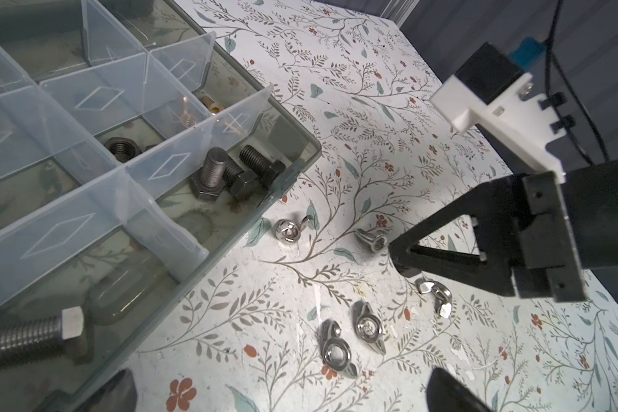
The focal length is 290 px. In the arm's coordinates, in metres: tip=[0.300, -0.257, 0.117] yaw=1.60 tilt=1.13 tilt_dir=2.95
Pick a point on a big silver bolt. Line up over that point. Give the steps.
Big silver bolt: pixel (8, 345)
Going straight down, the gripper lands at: (208, 407)
Gap right in the image: about -0.098 m
Gap up in the image: about 0.019 m
Image right, in the arm's axes = (cos(yaw), sin(yaw)) = (cos(1.60), sin(1.60)) = (-0.029, 1.000)
Image up, in the arm's axes = (-sin(yaw), cos(yaw)) = (-1.000, -0.029)
Move = gap right * image right + gap up * image up = -0.098 * (-0.029, 1.000) + 0.019 * (-1.000, -0.029) = (-0.016, -0.099) m
Target = tip + move = (0.300, -0.257) + (-0.016, -0.099) = (0.284, -0.356) m
Length of the move = sqrt((-0.016)^2 + (-0.099)^2) = 0.100 m
Lined up before the move (within 0.02 m)? 0.100 >= 0.02, so no
